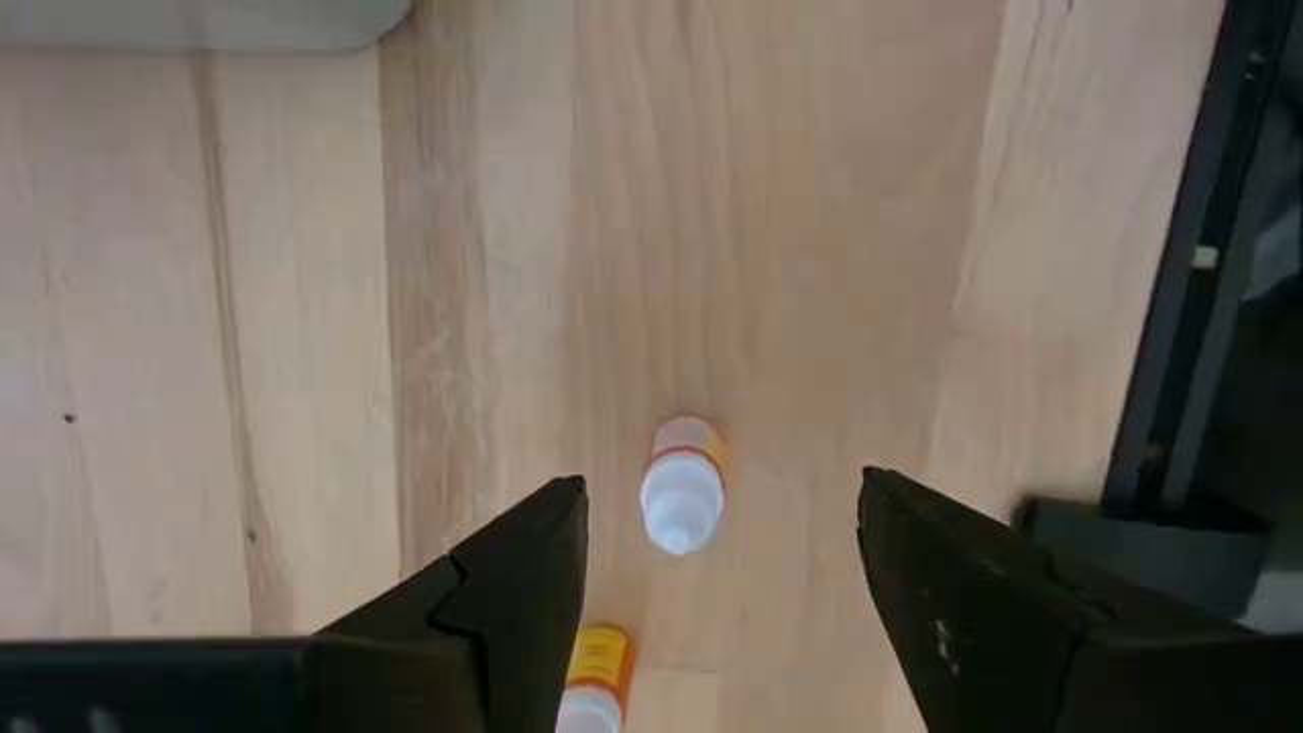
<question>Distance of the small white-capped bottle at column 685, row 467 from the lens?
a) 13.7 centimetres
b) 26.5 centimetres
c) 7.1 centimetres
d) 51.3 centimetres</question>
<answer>a)</answer>
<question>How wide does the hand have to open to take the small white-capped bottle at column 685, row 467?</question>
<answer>1.7 centimetres</answer>
